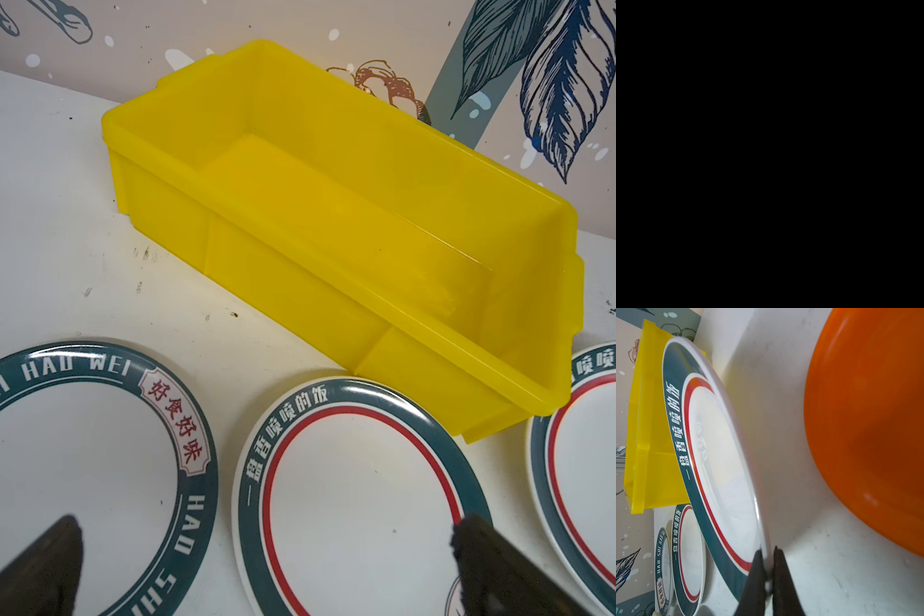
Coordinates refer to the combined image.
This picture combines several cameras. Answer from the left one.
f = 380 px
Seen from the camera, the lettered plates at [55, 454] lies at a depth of 23.6 cm.
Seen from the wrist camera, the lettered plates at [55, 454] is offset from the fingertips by 12.9 cm left.
